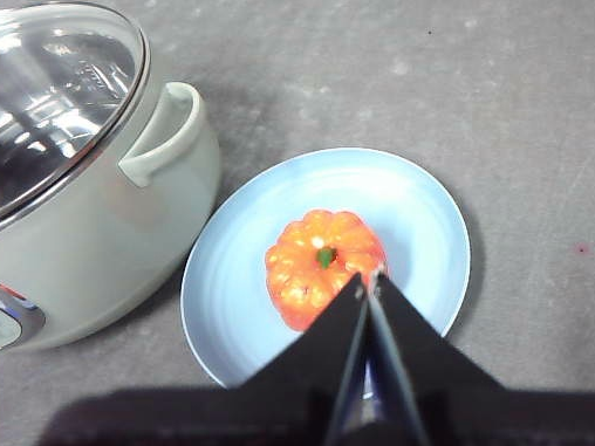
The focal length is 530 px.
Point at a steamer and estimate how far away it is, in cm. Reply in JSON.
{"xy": [90, 233], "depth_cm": 31.5}
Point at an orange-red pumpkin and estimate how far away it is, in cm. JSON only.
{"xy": [326, 266], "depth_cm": 31.6}
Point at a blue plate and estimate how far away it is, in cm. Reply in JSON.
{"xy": [425, 211], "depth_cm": 38.7}
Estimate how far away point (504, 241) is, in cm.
36.8
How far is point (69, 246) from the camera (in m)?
0.309
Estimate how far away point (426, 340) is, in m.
0.093
